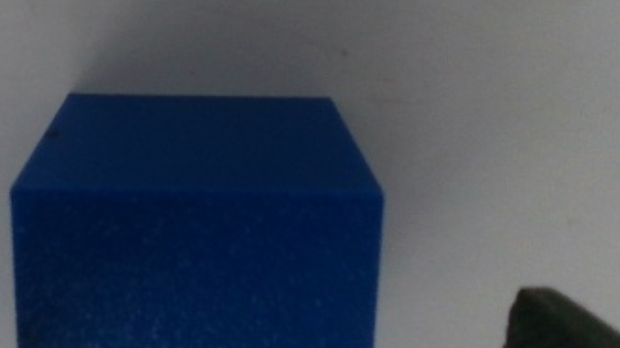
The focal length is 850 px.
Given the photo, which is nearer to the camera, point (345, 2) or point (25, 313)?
point (25, 313)

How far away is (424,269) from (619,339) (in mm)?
74

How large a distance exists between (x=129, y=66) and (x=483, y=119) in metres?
0.069

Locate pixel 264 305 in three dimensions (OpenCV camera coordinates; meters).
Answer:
(-0.007, 0.019, 0.124)

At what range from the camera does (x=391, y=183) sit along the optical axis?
172 mm

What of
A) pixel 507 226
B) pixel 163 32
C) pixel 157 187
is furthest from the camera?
pixel 507 226

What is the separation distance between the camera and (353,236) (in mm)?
123

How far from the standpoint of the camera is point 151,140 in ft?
0.445

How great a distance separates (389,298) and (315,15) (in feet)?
0.202

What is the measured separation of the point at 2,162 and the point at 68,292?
5.3 cm

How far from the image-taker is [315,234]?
122mm

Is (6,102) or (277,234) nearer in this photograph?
(277,234)

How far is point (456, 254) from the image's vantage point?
18.0cm

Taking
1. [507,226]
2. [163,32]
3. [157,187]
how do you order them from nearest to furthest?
[157,187], [163,32], [507,226]

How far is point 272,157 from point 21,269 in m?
0.041

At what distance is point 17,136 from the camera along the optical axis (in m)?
0.160

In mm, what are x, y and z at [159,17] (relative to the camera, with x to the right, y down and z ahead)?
(-28, -29, 155)

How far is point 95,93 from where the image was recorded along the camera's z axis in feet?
0.520

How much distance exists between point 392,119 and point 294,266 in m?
0.054

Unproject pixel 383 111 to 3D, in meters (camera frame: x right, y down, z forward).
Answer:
(0.014, -0.012, 0.167)

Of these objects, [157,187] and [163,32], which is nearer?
[157,187]

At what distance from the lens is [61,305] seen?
4.72 inches

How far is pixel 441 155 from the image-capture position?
17.1cm
